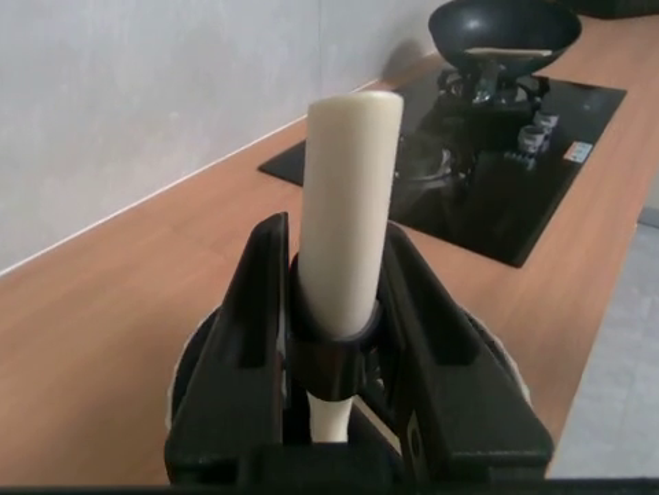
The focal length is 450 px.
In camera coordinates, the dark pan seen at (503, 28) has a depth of 99.0 cm.
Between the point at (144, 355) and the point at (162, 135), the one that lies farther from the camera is the point at (162, 135).
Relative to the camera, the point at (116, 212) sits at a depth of 65.3 cm.
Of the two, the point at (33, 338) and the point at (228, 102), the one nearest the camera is the point at (33, 338).
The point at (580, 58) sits 114.1 cm from the camera.
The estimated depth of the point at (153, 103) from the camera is 65.6 cm.
